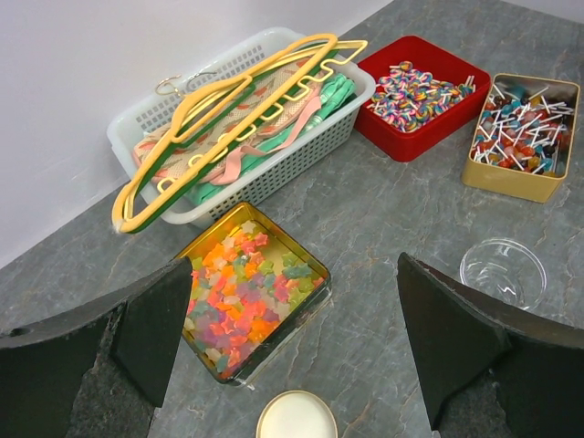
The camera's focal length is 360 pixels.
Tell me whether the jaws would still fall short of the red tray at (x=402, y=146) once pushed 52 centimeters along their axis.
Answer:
Nope
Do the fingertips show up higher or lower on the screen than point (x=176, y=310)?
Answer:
Higher
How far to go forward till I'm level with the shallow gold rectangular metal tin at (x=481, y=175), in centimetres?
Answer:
27.2
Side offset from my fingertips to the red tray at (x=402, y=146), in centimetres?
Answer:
15.6 right
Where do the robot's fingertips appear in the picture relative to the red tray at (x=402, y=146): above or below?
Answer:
Below
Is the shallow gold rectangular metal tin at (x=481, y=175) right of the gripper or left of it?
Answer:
right
